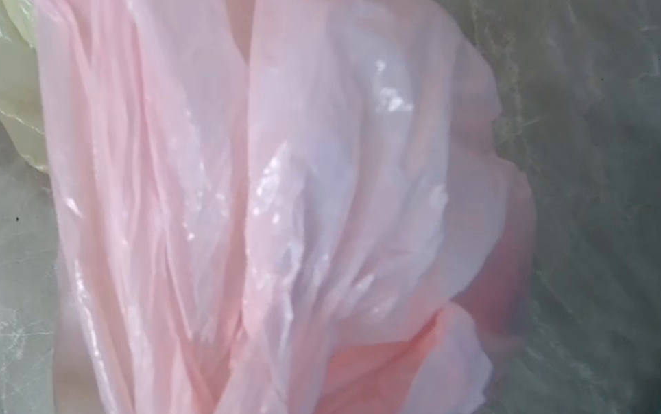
**How far from the camera would you say point (643, 360) is? Answer in centimeters. No need to be exact. Digits only.**
23

**From where this photo was taken, how far away is the pink bag near (240, 178)? Answer in centimeters. No need to be exact. Digits only.**
8

**Is the separation between point (320, 26) and the camera under 5 cm?**
No.

**In three-dimensional space, how far apart are the pink bag near (240, 178) and point (125, 222)? Answer in centimeters. No need to be exact. Digits only.**
2

**How much more depth does point (638, 409) have than point (125, 222)? Answer in centimeters. No need to be exact. Digits only.**
14

**point (568, 406) further from lens than point (120, 204)**
Yes.

**Estimate depth: point (200, 401). Answer in centimeters. No need to be exact. Digits only.**
8

**Checking: how far is point (200, 401) from point (120, 204)? Answer in centimeters. No need to be exact. Digits only.**
4

